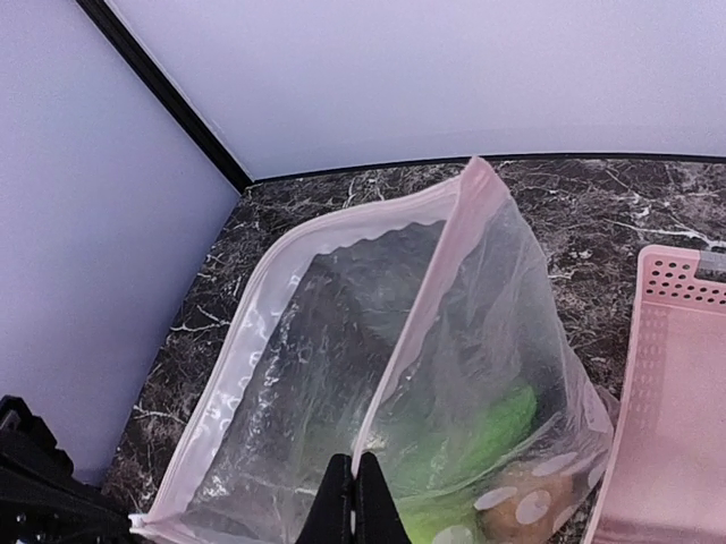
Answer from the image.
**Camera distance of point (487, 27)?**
40.3 centimeters

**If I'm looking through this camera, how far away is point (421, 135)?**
59.2 centimeters

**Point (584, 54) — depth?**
37.7 centimeters

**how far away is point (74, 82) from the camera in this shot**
50.3 centimeters

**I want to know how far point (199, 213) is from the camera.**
76.3 centimeters

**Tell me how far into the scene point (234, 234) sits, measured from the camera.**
73.0 centimeters

